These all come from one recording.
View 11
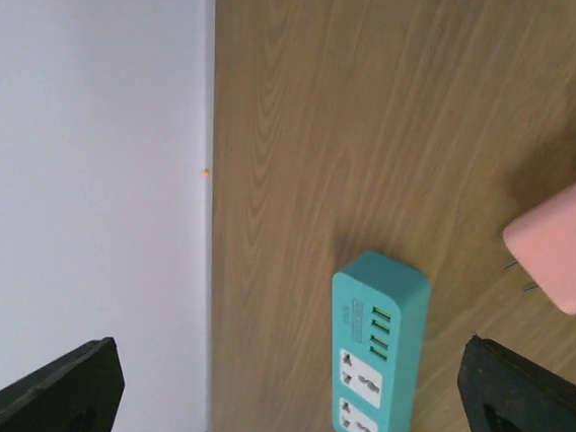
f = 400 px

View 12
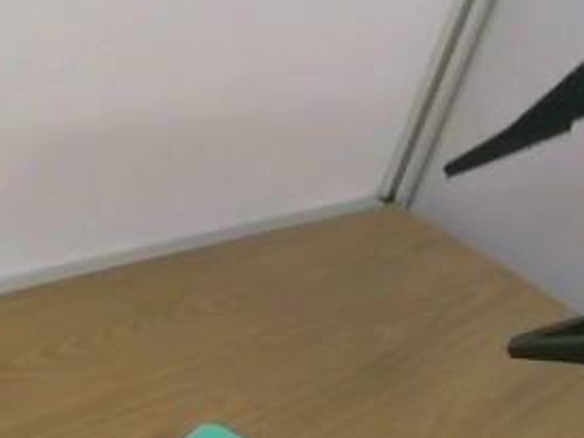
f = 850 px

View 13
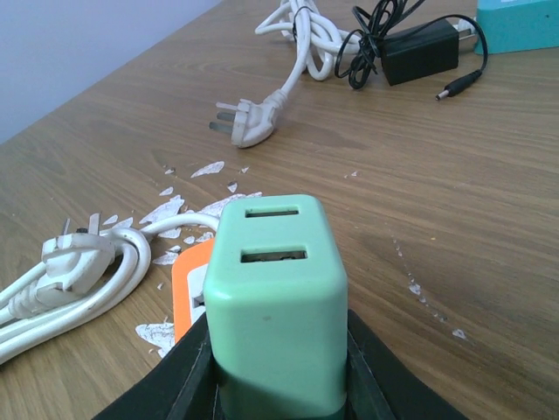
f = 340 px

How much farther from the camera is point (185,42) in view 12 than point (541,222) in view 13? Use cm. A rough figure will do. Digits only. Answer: 41
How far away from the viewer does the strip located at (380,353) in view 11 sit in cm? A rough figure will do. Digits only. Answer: 23
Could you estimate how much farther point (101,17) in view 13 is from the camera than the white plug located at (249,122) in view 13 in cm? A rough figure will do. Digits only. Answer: 33
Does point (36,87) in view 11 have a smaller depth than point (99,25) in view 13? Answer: Yes.
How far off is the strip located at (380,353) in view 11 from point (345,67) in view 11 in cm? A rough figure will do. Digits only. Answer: 17
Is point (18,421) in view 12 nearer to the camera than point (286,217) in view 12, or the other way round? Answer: point (18,421) in view 12
